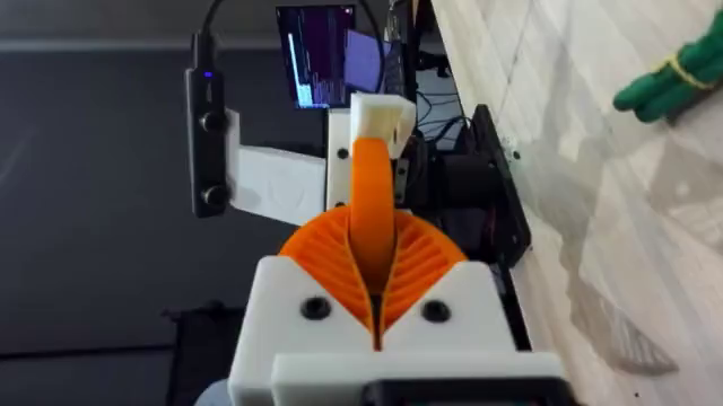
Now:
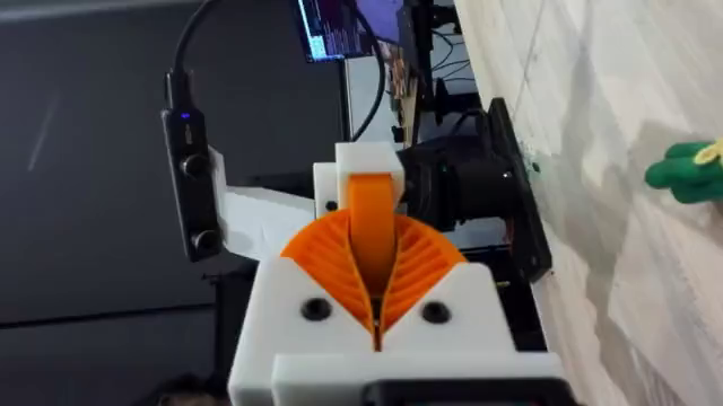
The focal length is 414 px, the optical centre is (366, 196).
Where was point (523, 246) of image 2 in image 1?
[504, 229]
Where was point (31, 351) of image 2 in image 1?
out of view
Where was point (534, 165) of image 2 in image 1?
[515, 153]
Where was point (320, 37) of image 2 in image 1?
[308, 86]
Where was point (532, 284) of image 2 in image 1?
[512, 269]
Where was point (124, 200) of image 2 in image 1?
[90, 229]
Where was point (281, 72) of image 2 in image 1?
[267, 117]
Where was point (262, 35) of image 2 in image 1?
[252, 82]
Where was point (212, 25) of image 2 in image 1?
hidden
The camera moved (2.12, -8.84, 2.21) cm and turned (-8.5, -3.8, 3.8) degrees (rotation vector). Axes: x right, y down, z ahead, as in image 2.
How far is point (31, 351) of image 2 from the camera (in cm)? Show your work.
Match in image 1: out of view, so can't triangulate
Estimated depth ~ 210.8 cm
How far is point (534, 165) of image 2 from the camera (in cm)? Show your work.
Match in image 1: (515, 153)
Lens distortion: small
Without the rotation = (515, 153) rotated by (8.5, 3.8, -3.8) degrees = (546, 76)
Shift in y = 76 - 165 = -89 px
Pixels from centre = 76 - 196 = -120 px
Depth = (focal length * move down - pixels from centre * move ahead) / shift = (414 * (-8.84) - (-120) * 2.21) / (-89) = (-3659.76 - (-265.2)) / (-89) = -3394.56 / (-89) = 38.1 cm
